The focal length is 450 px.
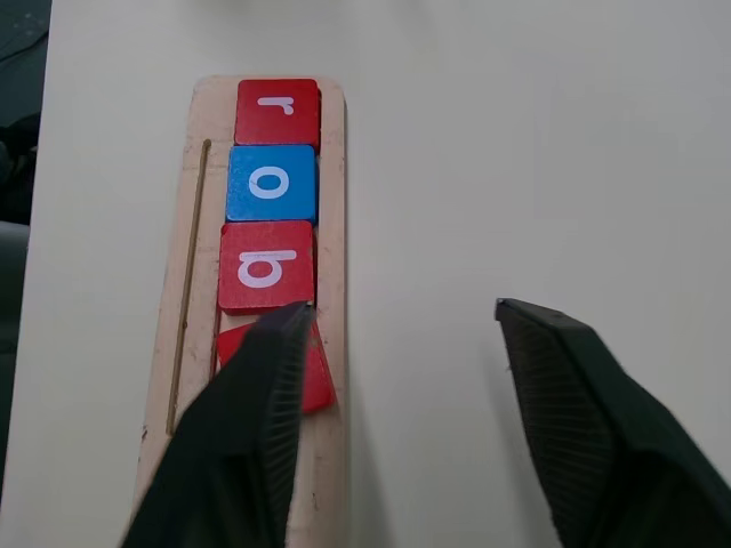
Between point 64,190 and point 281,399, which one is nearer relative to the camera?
point 281,399

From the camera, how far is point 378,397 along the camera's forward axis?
0.455 feet

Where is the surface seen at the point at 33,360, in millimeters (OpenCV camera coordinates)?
(-102, 27, 139)

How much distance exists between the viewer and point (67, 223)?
0.509ft

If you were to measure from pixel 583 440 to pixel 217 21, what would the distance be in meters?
0.20

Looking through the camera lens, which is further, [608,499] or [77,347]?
[77,347]

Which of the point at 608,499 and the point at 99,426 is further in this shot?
the point at 99,426

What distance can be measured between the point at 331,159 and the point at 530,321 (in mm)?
101

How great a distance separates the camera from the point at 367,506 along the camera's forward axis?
0.13 metres

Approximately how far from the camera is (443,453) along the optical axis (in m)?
0.13

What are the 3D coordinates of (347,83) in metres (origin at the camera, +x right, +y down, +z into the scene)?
(-0.005, -0.078, 0.184)

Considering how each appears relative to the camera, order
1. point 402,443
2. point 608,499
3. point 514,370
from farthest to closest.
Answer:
point 402,443 > point 514,370 > point 608,499

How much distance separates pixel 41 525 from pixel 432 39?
0.730 feet

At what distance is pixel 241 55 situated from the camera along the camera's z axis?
185 millimetres

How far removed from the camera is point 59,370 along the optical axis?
0.453ft

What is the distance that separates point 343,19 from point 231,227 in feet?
0.37

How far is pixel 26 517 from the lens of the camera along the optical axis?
0.406 feet

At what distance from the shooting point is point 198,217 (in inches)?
6.09

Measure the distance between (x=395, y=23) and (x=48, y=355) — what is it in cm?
18.7

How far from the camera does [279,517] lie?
0.07m

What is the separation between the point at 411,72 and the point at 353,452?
150 mm

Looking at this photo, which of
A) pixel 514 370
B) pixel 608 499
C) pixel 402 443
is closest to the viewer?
pixel 608 499

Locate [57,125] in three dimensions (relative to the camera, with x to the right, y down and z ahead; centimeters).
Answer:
(-11.5, -5.7, 16.9)
